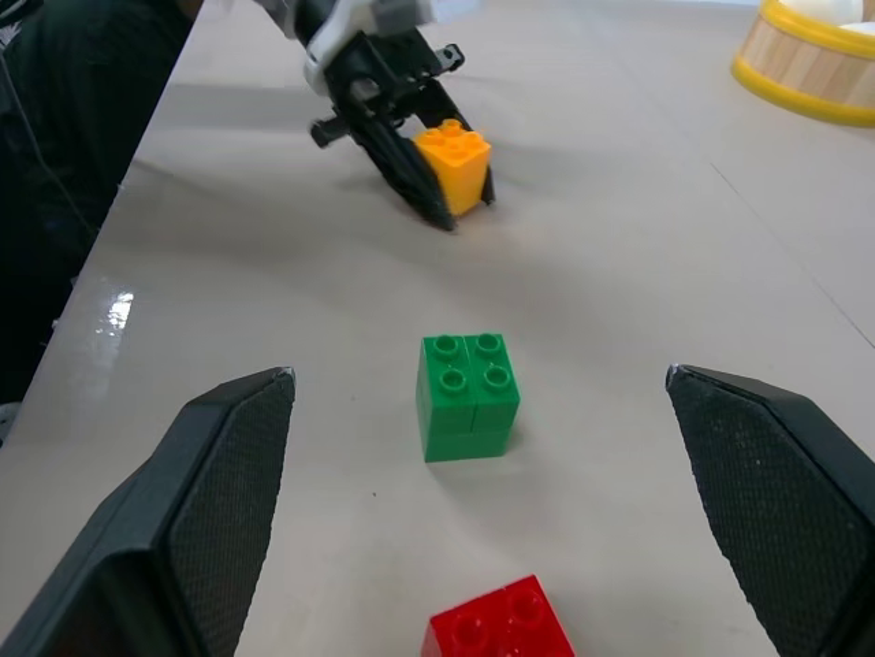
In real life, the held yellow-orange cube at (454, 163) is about 45 millimetres long.
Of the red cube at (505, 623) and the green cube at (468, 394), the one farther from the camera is the green cube.
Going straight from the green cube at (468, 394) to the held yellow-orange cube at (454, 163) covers 143 millimetres.
